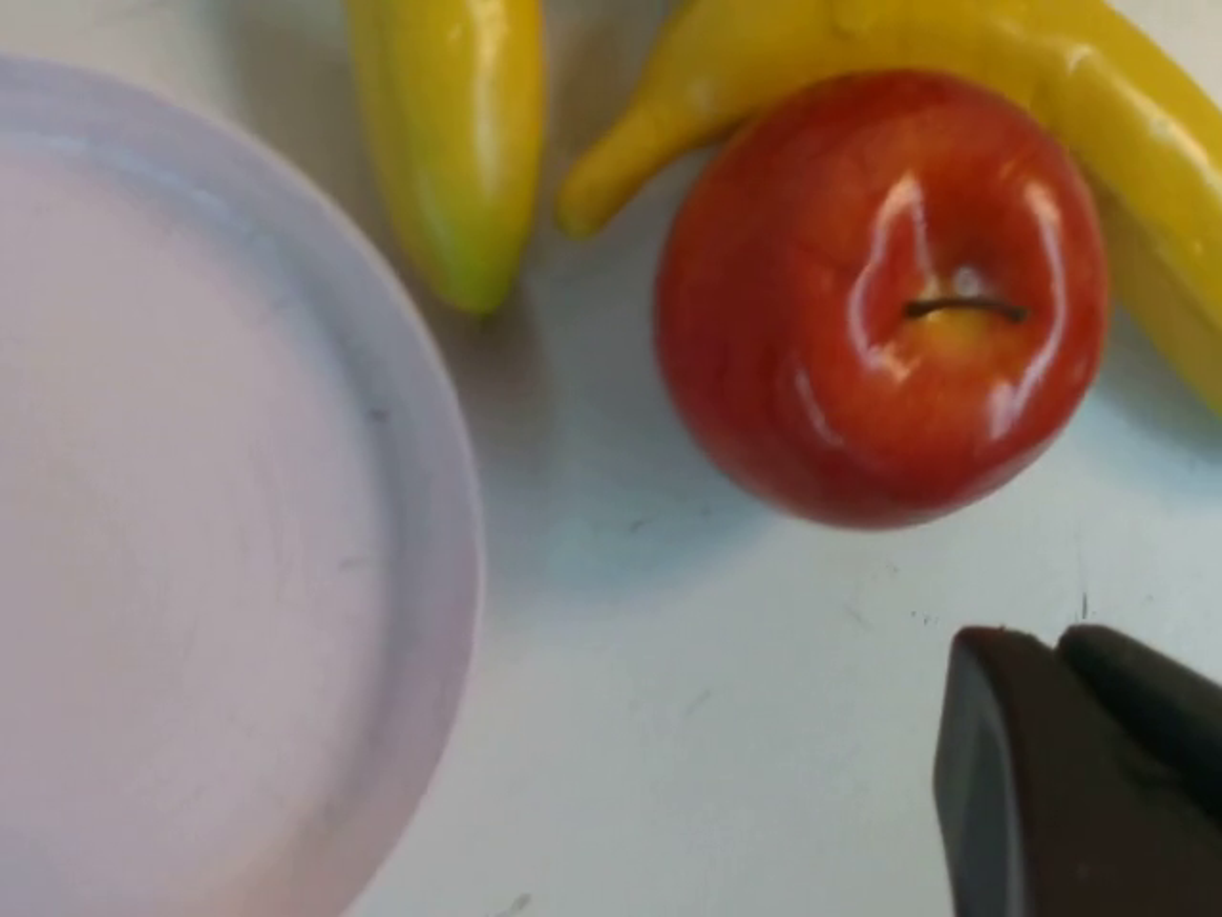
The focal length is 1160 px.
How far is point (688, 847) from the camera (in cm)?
26.2
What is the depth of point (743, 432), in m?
0.194
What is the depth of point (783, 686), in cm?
26.3
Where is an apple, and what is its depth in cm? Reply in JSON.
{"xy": [884, 272], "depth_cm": 18.0}
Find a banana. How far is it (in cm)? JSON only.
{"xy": [451, 90], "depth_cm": 20.6}
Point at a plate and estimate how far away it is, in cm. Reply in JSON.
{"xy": [243, 549], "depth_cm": 23.6}
